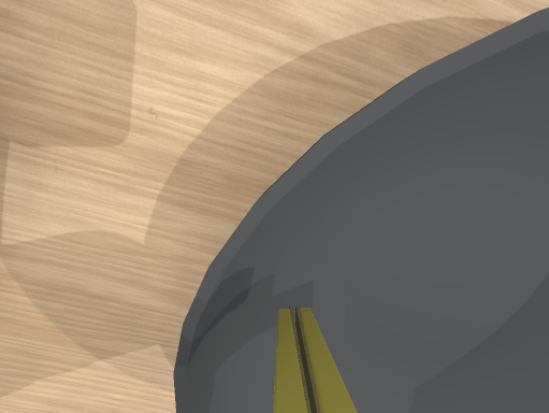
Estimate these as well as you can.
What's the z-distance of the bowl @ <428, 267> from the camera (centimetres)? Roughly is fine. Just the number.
12

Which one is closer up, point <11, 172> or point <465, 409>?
point <11, 172>

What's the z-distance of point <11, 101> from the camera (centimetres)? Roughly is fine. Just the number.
9

